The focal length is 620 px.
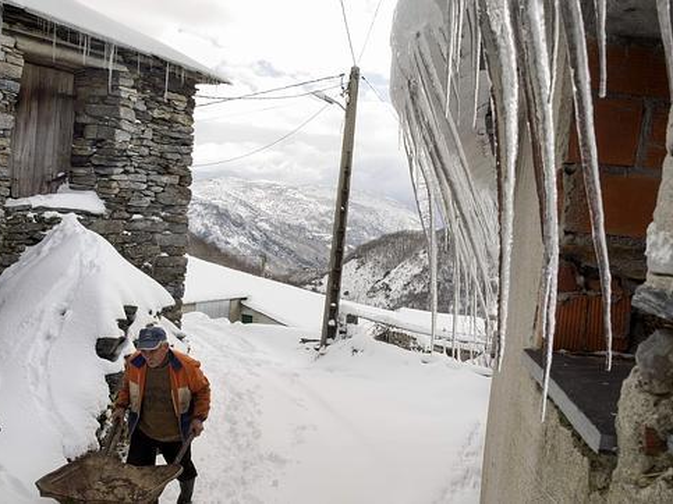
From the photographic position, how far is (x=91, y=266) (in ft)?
20.5

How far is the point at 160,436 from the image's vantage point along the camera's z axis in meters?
4.47

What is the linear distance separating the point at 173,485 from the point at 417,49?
14.9 ft

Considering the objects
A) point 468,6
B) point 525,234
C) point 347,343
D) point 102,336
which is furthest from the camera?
point 347,343

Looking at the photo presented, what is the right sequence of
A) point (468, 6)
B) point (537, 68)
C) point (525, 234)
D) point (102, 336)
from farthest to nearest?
point (102, 336), point (525, 234), point (468, 6), point (537, 68)

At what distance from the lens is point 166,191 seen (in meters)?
8.14

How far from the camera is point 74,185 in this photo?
7384 millimetres

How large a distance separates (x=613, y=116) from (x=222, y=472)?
4.74 m

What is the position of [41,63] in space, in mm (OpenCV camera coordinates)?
(-3303, -2110, 6880)

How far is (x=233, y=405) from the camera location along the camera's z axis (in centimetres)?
708

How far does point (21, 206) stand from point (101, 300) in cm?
152

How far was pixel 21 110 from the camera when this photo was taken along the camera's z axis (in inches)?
268

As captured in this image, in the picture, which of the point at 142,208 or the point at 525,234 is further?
the point at 142,208

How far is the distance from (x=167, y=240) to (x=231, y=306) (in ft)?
41.1

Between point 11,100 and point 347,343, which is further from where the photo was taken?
point 347,343

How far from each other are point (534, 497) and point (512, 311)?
2.49ft

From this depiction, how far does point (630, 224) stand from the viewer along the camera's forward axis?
1.80m

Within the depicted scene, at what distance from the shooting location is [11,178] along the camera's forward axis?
6.76 m

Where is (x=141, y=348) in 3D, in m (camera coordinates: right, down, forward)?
(-1.33, 0.66, 4.21)

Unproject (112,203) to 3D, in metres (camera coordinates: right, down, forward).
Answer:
(-2.71, -0.58, 7.46)

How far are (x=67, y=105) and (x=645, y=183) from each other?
7025mm

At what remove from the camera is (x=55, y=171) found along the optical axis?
286 inches
